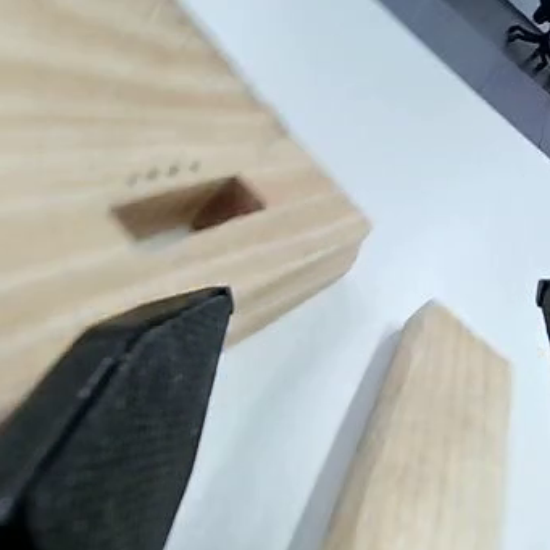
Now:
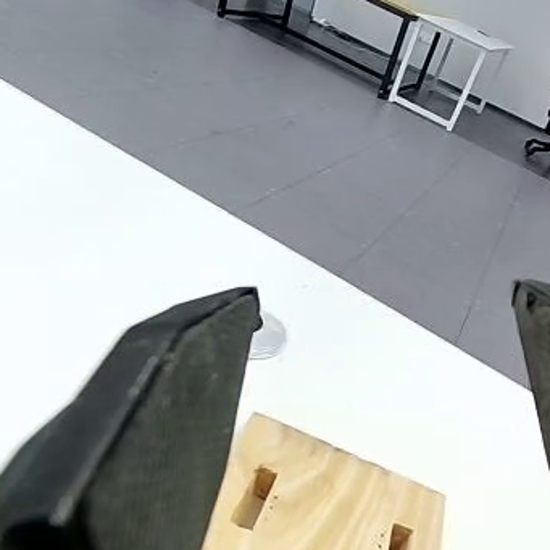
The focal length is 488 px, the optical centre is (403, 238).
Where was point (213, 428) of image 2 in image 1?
on the gripper
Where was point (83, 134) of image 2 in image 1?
out of view
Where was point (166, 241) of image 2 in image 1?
out of view
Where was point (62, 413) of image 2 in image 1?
on the gripper
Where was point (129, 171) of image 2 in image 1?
out of view
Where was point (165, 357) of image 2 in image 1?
on the gripper
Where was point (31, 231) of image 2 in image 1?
out of view
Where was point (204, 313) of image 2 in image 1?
on the gripper
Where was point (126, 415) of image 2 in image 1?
on the gripper
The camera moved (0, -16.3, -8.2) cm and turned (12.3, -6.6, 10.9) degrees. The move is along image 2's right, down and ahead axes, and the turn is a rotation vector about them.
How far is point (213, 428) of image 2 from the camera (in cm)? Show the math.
Same point in image 1: it moves with the camera, so can't triangulate
Depth by eye ≈ 7.8 cm
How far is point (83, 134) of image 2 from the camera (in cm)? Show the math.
Same point in image 1: out of view, so can't triangulate
Depth by eye ≈ 50.7 cm
